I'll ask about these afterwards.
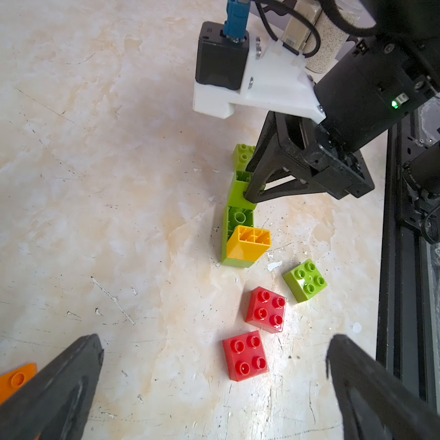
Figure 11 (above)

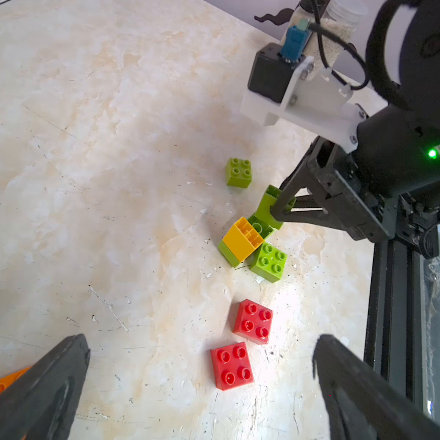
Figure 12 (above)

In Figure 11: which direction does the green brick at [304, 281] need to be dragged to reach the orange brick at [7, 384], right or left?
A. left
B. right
A. left
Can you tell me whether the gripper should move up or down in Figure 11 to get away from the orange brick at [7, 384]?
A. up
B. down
A. up
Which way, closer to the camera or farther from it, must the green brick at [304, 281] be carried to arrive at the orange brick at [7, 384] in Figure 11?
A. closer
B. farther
A. closer
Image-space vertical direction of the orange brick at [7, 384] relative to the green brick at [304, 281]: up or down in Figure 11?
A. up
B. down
B. down
